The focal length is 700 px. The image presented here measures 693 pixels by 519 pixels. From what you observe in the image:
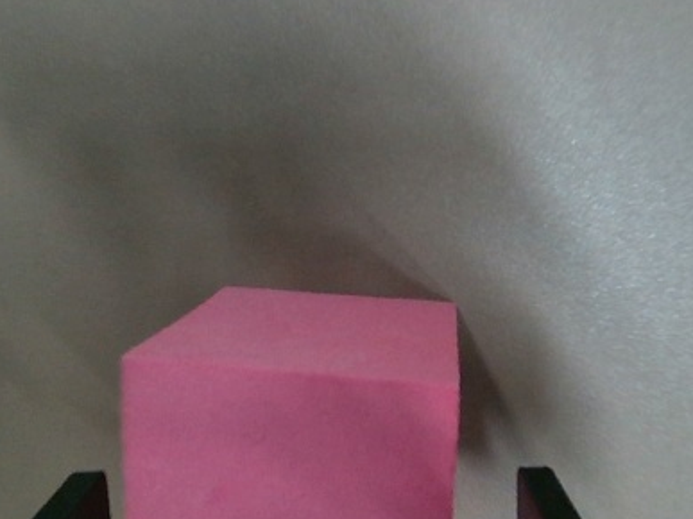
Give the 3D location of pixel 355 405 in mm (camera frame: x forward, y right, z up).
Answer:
(112, 2, -23)

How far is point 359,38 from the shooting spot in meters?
0.16

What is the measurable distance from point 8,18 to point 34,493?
0.409ft

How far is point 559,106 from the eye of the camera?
0.515ft

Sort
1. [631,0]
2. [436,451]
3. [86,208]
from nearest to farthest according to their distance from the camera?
1. [436,451]
2. [631,0]
3. [86,208]

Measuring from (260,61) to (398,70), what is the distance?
0.03 meters

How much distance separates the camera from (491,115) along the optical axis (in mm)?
159

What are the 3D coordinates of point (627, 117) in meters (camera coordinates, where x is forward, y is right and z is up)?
(0.155, 0.064, 0.033)

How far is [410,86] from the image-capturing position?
0.526 ft

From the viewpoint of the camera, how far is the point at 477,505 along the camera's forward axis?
0.17m

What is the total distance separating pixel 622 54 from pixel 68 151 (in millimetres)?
135

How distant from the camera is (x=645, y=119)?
15.5 centimetres

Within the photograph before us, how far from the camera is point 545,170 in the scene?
0.16 meters

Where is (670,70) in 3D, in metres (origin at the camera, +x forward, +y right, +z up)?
(0.152, 0.073, 0.043)

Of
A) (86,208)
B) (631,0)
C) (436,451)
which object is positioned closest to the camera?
(436,451)

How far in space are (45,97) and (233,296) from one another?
0.07 m

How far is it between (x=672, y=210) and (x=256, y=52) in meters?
0.10

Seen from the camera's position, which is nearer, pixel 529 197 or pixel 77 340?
pixel 529 197

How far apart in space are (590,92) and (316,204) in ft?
0.23

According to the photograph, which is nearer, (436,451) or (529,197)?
(436,451)

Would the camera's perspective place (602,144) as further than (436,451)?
Yes

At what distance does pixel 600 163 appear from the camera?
158 mm

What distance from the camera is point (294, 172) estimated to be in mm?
167
